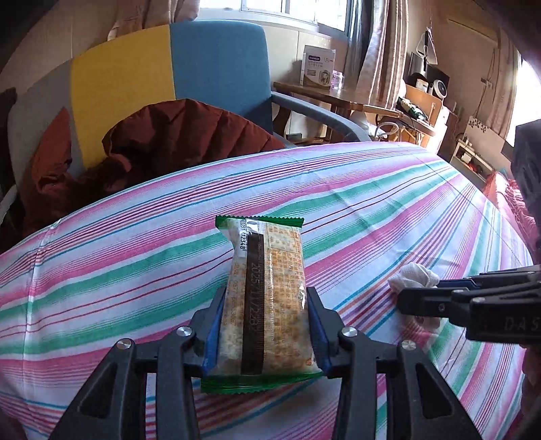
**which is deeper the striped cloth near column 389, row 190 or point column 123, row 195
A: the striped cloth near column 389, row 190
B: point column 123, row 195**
A

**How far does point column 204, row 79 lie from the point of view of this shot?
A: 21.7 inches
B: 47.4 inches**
A

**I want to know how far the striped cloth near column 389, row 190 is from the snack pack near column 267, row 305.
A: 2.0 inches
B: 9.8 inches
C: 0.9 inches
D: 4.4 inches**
B

